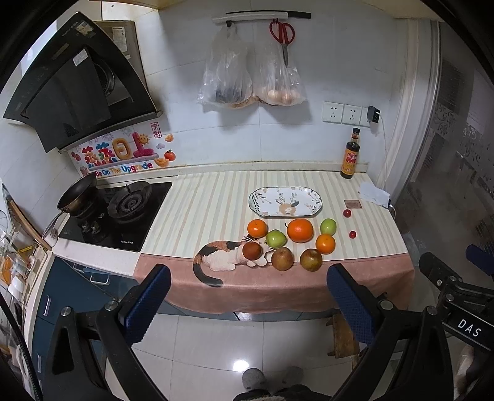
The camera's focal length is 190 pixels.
Q1. How much distance separates the camera from the striped cloth?
A1. 29.0 inches.

Q2. Compute the real length of the oval floral plate.
A2. 10.9 inches.

Q3. Taking depth into account, what's the distance between the striped cloth at (204, 208) and the sauce bottle at (352, 149)?
A3. 26.3 inches.

Q4. Give the depth of the oval floral plate relative to the camera.
A4. 28.5 inches.

